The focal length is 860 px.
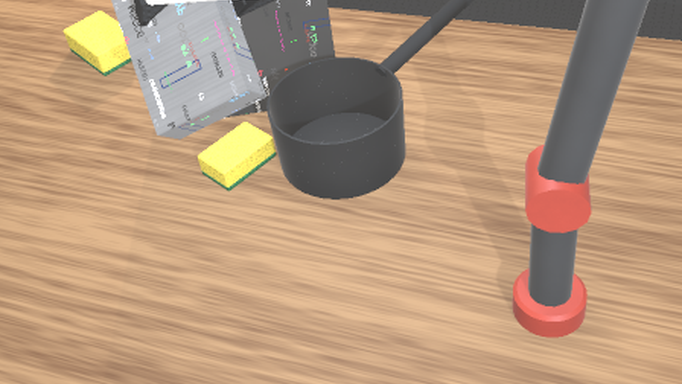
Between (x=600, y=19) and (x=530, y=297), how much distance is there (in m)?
0.348

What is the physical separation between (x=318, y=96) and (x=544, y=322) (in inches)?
17.58

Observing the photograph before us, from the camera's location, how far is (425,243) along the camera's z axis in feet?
3.309

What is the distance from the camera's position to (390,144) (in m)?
1.047

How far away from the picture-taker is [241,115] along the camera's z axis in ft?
3.977

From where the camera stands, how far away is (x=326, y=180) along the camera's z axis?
1.052 metres

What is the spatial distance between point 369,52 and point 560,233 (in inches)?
22.05

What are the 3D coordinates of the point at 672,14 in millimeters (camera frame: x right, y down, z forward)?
(1029, -553, 2689)

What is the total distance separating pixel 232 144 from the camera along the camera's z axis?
1.120 metres

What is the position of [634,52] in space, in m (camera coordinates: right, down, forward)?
(0.409, -0.195, 1.209)

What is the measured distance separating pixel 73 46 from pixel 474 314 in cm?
79.6

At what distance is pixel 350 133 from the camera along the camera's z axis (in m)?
1.153

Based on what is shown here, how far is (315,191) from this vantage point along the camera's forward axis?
1.073 m

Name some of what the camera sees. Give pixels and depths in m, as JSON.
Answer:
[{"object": "pot", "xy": [347, 113], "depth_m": 1.182}, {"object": "box", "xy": [181, 46], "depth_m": 0.708}, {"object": "sponge", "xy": [99, 43], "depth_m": 1.313}]

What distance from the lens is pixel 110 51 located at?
1.302m
